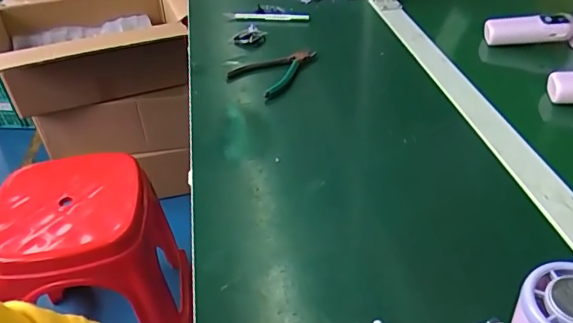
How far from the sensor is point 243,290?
35.5 centimetres

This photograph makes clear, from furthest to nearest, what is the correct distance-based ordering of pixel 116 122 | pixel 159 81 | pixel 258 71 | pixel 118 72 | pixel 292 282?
pixel 116 122 → pixel 159 81 → pixel 118 72 → pixel 258 71 → pixel 292 282

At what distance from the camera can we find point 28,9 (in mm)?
1374

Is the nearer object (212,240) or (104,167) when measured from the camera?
(212,240)

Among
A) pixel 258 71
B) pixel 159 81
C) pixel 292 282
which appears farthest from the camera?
pixel 159 81

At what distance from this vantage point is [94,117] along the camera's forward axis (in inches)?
53.07

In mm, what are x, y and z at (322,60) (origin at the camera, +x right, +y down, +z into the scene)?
(49, -138, 638)

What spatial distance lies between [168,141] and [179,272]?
401mm

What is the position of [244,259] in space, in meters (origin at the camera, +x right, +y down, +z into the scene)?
(-0.034, 0.079, 0.379)

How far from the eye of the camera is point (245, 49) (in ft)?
2.178

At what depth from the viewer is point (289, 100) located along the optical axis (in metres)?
0.567

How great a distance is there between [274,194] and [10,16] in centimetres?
131.8

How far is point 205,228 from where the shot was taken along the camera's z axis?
0.404 metres

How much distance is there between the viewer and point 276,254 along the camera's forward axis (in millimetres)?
379

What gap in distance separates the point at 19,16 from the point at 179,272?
0.891m

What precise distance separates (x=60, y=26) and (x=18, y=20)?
0.117m

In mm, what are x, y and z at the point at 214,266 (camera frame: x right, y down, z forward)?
(-58, 84, 374)

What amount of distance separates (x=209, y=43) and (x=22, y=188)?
52.0cm

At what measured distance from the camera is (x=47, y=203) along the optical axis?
2.916ft

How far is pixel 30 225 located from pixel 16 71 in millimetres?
386

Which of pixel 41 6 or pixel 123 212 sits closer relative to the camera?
pixel 123 212

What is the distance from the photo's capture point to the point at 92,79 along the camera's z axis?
1096mm

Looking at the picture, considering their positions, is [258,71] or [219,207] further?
[258,71]
